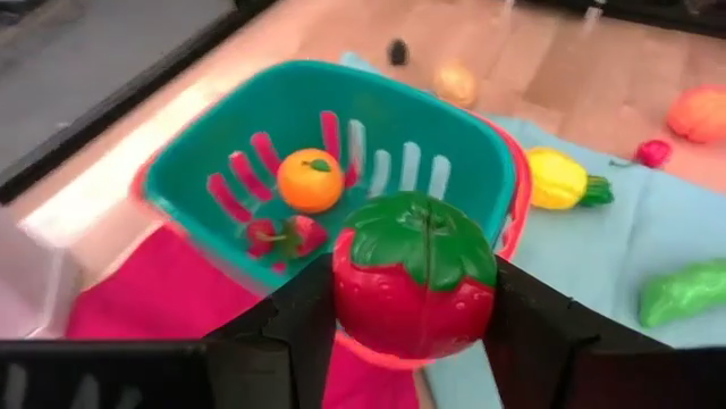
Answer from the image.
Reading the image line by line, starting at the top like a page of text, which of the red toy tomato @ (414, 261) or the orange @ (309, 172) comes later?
The red toy tomato.
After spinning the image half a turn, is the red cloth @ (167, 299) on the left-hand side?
No.
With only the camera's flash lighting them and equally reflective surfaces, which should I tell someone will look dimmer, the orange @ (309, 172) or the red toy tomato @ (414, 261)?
The orange.
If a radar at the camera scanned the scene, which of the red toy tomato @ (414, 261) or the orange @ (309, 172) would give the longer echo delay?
The orange.
